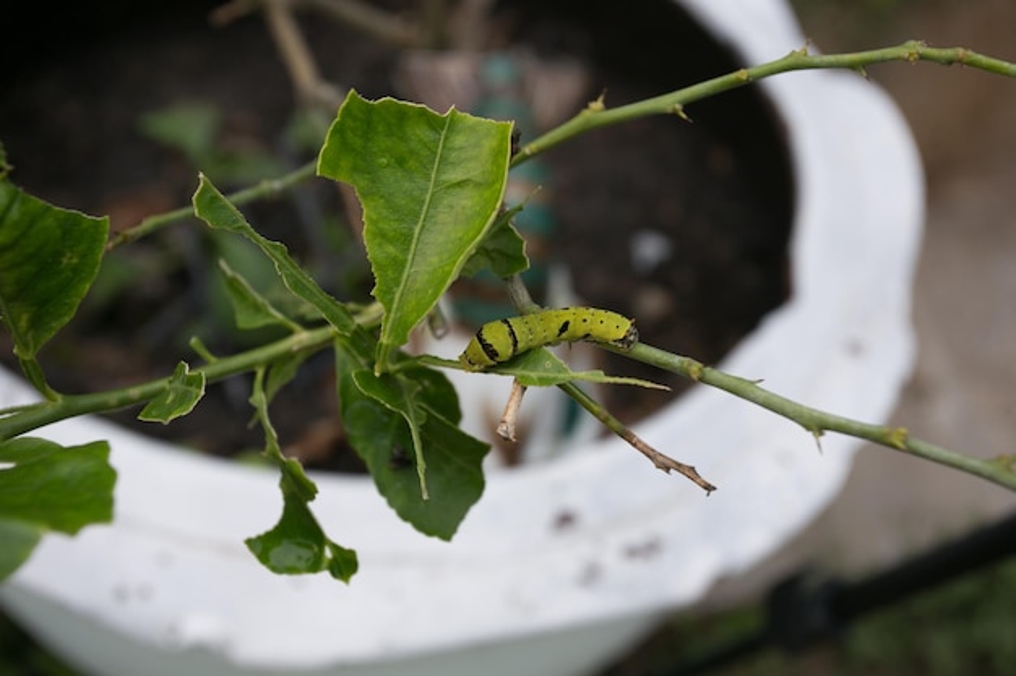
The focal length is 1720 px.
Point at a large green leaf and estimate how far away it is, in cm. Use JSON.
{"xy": [416, 196], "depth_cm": 36.5}
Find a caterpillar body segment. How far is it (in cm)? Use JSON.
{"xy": [546, 334], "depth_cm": 38.0}
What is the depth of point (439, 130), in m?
0.361
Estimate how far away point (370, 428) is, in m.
0.413
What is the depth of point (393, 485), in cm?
40.5
